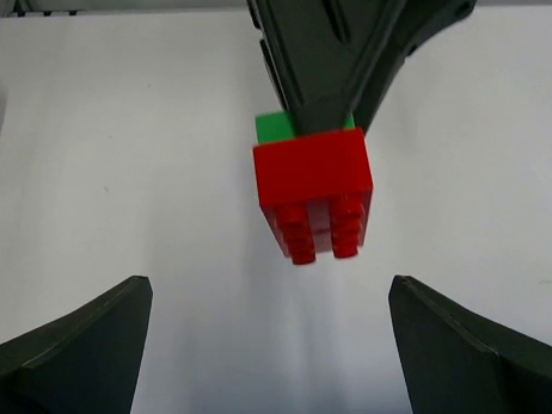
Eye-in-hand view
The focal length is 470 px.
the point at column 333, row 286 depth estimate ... 378mm
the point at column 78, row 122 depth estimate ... 453mm
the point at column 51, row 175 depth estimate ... 423mm
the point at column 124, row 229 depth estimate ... 398mm
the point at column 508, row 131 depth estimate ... 461mm
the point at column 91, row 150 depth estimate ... 438mm
